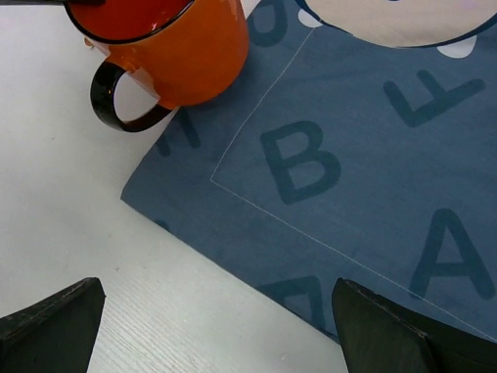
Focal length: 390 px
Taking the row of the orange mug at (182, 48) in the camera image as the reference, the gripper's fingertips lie below it.
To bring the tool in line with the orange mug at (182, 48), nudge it left.
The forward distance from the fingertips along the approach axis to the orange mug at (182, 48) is 12.2 cm.
